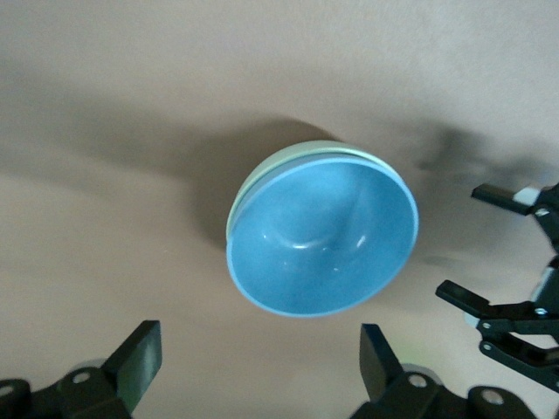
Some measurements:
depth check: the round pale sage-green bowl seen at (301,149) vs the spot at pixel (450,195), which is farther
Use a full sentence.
For the round pale sage-green bowl seen at (301,149) versus the spot at pixel (450,195), the deeper object is the spot at pixel (450,195).
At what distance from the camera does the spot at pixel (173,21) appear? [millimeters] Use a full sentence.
Seen from the camera, the spot at pixel (173,21) lies at a depth of 205 mm.
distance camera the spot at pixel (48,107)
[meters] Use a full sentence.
The estimated depth of the spot at pixel (48,107) from the camera is 0.225 m.
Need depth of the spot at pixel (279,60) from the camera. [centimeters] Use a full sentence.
The distance from the camera to the spot at pixel (279,60) is 22.5 cm.
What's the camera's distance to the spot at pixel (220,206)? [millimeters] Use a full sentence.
In camera coordinates, the spot at pixel (220,206) has a depth of 284 mm.
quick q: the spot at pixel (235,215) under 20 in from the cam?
yep
